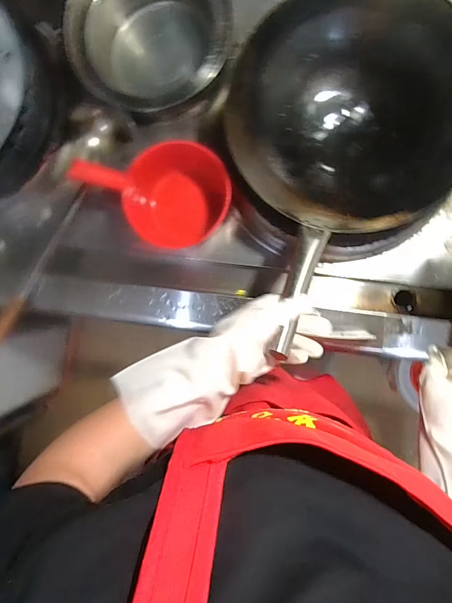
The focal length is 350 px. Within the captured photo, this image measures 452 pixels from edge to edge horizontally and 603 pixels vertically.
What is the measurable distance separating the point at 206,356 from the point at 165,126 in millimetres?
467

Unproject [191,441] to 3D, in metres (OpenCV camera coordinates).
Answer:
(-0.023, 0.094, 0.248)

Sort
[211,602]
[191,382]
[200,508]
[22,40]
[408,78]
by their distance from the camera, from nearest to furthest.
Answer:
[211,602] < [200,508] < [191,382] < [408,78] < [22,40]

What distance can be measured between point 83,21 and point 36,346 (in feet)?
3.169

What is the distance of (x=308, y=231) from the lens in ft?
1.712

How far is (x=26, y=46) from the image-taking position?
0.582 m

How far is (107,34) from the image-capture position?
0.656m

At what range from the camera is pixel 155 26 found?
65.9 cm

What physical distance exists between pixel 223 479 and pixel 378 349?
482 mm

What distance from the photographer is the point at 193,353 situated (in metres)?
0.405

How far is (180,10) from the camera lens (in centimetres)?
63.3

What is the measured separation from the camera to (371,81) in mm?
554

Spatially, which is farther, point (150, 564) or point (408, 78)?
point (408, 78)

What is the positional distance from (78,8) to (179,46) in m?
0.191

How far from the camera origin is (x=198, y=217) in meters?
0.684

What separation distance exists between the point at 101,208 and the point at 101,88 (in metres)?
0.224

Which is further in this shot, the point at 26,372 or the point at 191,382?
the point at 26,372

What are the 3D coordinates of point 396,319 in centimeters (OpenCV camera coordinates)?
(30.0, 3.1, 62.1)

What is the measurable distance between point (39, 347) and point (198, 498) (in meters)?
1.192

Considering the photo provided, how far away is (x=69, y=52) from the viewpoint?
621 millimetres

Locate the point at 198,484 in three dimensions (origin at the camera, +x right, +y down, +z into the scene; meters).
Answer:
(-0.016, 0.105, 0.213)

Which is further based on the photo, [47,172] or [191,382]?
[47,172]

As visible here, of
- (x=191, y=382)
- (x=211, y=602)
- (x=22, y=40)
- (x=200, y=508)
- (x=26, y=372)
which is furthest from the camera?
(x=26, y=372)
